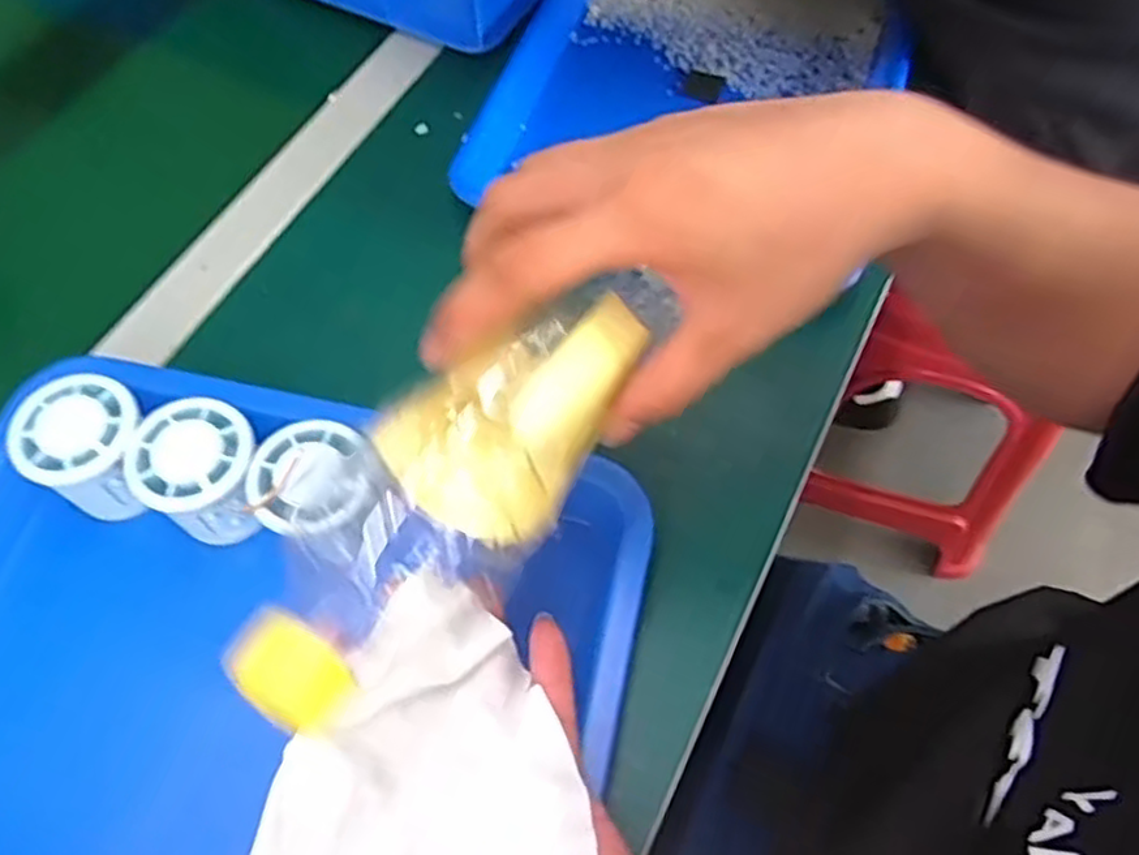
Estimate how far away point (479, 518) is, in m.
0.254
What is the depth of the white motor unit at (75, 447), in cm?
42.2
